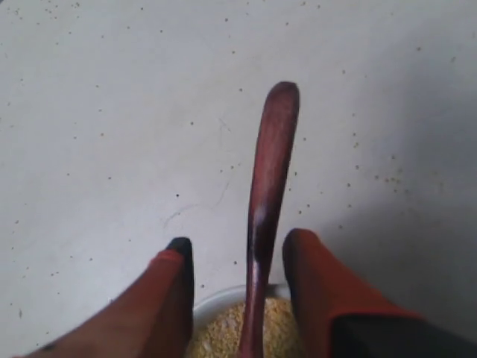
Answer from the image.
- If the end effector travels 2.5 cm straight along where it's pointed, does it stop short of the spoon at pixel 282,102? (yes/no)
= Yes
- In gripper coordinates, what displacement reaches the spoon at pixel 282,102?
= 1.6 cm to the right; 4.7 cm up; 3.6 cm forward
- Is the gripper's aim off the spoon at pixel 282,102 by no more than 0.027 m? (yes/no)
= No
